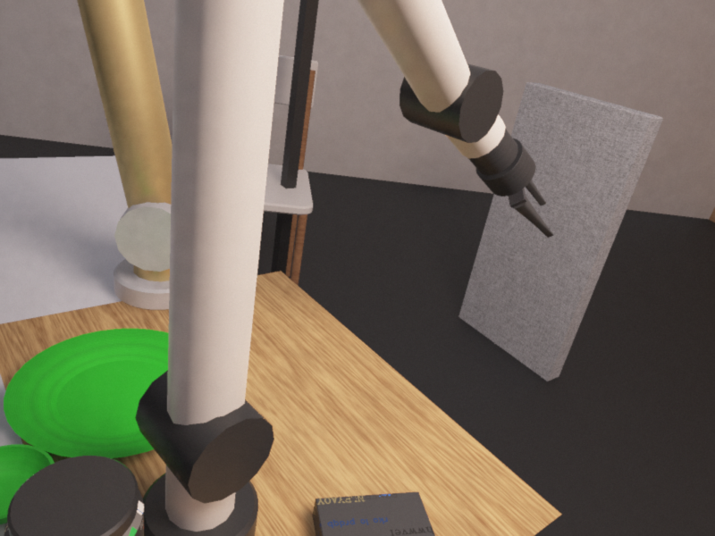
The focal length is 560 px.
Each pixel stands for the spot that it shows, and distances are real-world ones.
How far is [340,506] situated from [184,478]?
0.176m

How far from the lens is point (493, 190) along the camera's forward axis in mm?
694

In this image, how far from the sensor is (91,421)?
0.593 metres

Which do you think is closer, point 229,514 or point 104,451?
point 229,514

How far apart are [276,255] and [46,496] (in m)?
1.639

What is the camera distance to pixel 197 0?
0.949 ft

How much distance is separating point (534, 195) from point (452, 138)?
19.8cm

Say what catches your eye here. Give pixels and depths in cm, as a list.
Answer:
- plate (87, 393): 62.8 cm

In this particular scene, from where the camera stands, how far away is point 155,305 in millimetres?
795

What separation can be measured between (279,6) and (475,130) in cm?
33.8

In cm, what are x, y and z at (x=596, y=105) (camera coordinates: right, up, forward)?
(70.7, 48.0, 165.0)

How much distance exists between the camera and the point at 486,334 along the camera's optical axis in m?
2.126

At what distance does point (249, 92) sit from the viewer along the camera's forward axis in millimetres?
313

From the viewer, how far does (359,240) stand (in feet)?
9.044

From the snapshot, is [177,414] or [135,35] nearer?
[177,414]

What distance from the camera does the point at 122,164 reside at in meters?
0.732

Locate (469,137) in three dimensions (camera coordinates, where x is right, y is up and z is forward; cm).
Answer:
(12.0, 14.0, 59.8)
